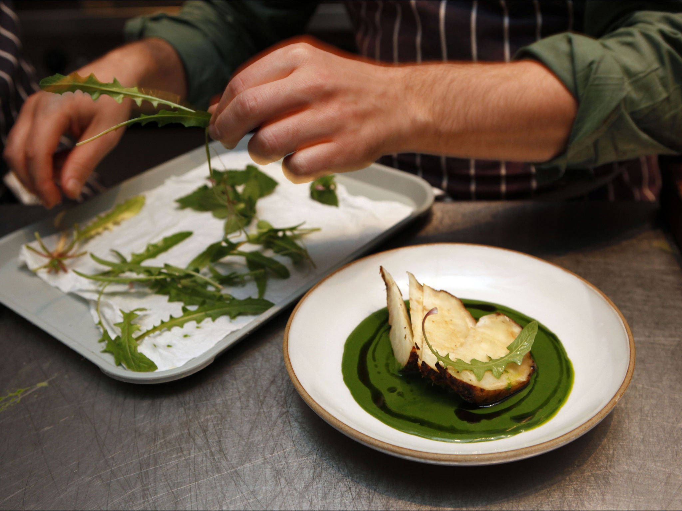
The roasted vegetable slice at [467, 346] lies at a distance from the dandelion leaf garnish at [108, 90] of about 11.9 inches.
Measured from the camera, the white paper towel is 28.7 inches away.
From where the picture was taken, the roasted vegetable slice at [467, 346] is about 20.4 inches away.
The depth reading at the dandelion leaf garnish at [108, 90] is 21.2 inches.
